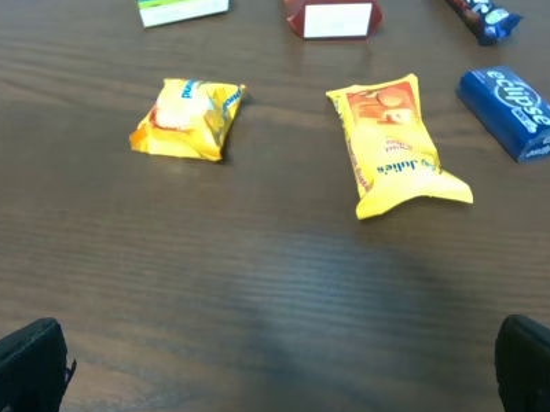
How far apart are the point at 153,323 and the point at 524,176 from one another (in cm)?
24.6

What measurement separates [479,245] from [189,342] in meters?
0.170

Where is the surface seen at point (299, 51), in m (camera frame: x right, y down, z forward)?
(0.020, -0.129, 0.368)

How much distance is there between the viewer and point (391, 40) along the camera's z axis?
38.4cm

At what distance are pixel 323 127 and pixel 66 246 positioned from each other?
0.182m

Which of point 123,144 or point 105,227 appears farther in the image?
point 123,144

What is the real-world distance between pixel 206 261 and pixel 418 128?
0.157 metres

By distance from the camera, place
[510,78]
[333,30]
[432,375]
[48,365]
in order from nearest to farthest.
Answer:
1. [48,365]
2. [432,375]
3. [510,78]
4. [333,30]

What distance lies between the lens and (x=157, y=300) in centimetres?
23.0

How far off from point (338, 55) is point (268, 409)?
278mm

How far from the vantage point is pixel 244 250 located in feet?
0.821

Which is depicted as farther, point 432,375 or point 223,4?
point 223,4

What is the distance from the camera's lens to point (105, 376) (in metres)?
0.207

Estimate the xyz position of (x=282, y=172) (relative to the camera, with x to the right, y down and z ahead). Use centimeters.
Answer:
(0.5, -2.2, 28.6)

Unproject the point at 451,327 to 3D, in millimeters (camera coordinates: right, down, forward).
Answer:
(89, 61, 227)

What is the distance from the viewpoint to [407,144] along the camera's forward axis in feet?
0.885

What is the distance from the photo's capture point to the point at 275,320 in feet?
0.742

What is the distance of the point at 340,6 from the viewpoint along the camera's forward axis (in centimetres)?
35.5

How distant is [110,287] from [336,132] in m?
0.177

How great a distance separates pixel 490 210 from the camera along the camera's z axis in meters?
0.272

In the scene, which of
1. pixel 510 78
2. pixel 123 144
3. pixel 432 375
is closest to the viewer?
pixel 432 375

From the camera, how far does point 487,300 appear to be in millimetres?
236

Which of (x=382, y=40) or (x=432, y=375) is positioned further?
(x=382, y=40)
